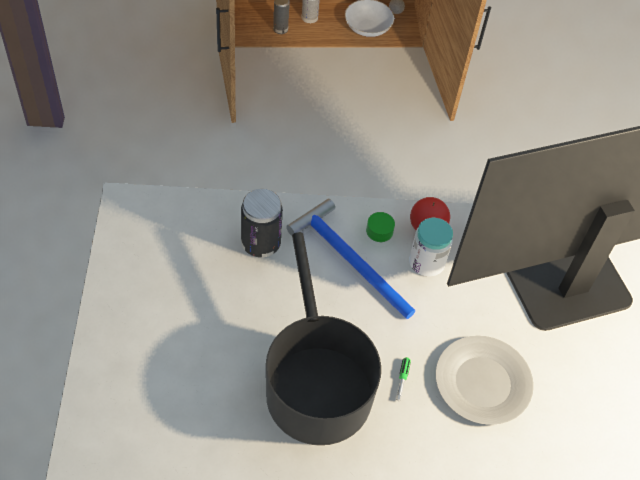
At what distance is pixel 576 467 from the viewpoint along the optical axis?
1649mm

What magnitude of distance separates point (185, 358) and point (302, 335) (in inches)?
8.76

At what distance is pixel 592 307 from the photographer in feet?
6.01

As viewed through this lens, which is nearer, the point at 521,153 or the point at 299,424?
the point at 521,153

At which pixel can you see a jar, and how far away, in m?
(261,223), 1.766 m

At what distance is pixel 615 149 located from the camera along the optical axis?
149.7cm

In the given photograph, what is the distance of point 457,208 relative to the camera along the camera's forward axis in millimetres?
1964

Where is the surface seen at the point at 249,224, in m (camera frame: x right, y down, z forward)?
(-0.134, -0.030, 1.774)

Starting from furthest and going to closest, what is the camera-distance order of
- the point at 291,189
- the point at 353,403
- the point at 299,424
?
the point at 291,189 → the point at 353,403 → the point at 299,424

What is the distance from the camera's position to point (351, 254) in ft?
6.07

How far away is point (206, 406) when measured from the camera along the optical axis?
1.67 meters

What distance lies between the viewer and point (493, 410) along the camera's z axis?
169.3 cm

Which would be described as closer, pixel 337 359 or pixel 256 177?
pixel 337 359

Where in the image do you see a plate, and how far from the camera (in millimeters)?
[484, 380], 1731 millimeters

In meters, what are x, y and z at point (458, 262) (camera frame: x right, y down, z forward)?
(0.244, 0.040, 1.639)

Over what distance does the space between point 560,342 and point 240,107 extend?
63.49 inches

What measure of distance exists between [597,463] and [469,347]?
0.30 meters

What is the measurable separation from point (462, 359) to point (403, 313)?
141 millimetres

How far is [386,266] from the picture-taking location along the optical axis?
1868 millimetres
